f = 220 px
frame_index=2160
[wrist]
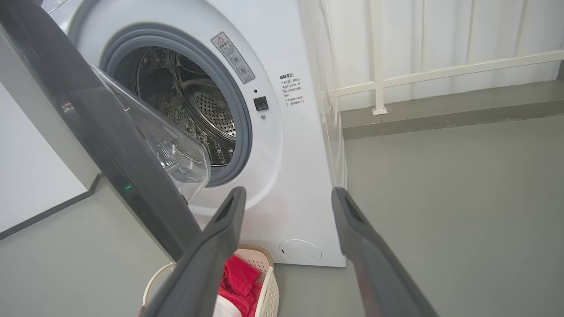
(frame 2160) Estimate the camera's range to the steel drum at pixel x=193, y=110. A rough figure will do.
~71 cm
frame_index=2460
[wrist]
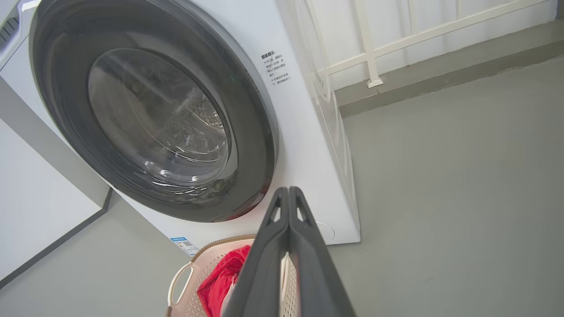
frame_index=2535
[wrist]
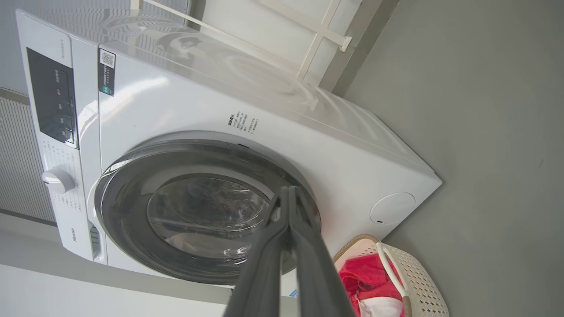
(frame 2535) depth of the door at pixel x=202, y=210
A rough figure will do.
~51 cm
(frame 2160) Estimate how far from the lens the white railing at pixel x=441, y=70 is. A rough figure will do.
~90 cm
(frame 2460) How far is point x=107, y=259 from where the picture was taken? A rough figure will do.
~96 cm
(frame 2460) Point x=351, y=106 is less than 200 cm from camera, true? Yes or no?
yes
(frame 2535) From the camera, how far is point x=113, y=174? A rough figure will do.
~35 cm
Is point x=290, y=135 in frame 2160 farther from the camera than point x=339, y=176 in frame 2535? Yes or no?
no
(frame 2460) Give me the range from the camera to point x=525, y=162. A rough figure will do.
~51 cm
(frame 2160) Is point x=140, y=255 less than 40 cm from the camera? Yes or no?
no
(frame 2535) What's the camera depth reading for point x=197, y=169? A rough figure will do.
~36 cm
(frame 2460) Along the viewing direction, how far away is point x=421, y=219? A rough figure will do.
~51 cm
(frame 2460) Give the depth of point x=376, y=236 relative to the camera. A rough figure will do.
~52 cm
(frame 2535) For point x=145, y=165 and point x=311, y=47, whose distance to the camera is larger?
point x=311, y=47
